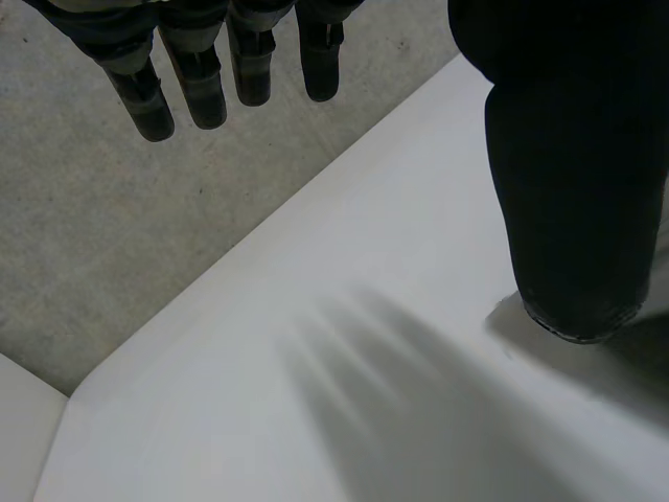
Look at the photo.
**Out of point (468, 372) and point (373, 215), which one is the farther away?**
point (373, 215)

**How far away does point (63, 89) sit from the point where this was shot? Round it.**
approx. 53 centimeters

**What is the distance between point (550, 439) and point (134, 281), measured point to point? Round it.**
approx. 61 centimeters

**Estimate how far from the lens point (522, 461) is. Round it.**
approx. 16 centimeters

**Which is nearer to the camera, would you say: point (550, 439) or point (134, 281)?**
point (550, 439)

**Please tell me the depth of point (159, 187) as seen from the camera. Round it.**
approx. 61 centimeters

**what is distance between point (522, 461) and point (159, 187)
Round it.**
approx. 59 centimeters

